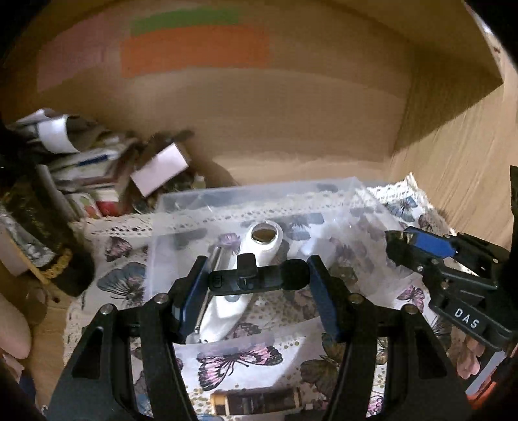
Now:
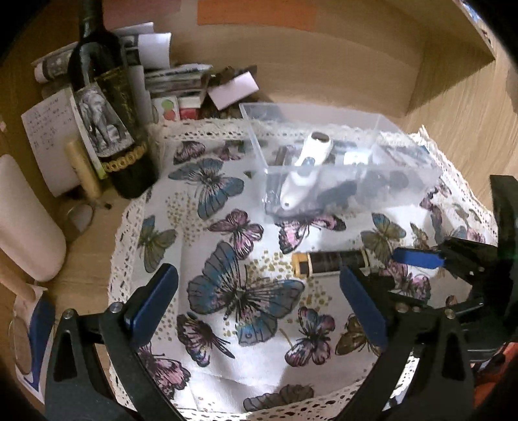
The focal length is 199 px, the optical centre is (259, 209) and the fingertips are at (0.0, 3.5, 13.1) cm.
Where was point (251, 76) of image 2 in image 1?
[178, 150]
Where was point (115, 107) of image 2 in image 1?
[26, 227]
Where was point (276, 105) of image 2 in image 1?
[207, 191]
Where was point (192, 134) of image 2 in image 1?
[117, 229]
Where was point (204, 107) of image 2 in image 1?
[131, 192]
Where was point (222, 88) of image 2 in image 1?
[144, 171]
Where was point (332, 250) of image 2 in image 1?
[260, 387]
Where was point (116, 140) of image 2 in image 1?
[38, 256]
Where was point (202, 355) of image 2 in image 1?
out of view
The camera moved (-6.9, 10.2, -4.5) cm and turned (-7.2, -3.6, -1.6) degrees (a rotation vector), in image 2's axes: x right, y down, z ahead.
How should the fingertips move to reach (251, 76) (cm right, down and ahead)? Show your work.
In image 1: (178, 150)
Lens distortion: too large to triangulate
Depth ≈ 25.5 cm
Right of the camera ≈ -1.2 cm
Down from the camera ≈ -20.1 cm
Offset = (right, down, depth) − fingertips = (-1.2, -20.1, 25.5) − (0.0, 3.5, 13.1) = (-1.2, -23.6, 12.4) cm
Between the fingers? no
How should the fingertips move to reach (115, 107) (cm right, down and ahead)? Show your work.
In image 1: (26, 227)
Lens distortion: too large to triangulate
Depth ≈ 14.3 cm
Right of the camera ≈ -14.6 cm
Down from the camera ≈ -10.3 cm
Offset = (right, down, depth) − fingertips = (-14.6, -10.3, 14.3) − (0.0, 3.5, 13.1) = (-14.6, -13.8, 1.2) cm
Between the fingers? no
